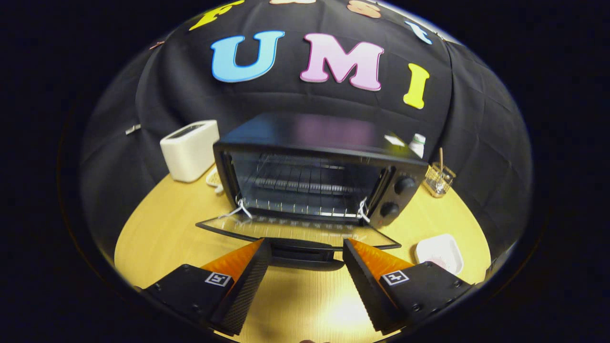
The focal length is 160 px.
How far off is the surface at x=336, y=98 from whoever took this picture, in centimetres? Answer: About 57.0 centimetres
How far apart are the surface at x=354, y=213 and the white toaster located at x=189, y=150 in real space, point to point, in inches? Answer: About 16.8 inches
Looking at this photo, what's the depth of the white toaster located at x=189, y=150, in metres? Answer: About 0.311 metres
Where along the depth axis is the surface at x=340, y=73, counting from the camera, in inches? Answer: About 19.5 inches
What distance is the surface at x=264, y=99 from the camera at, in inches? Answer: About 21.3 inches
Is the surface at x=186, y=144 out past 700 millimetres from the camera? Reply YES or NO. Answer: NO
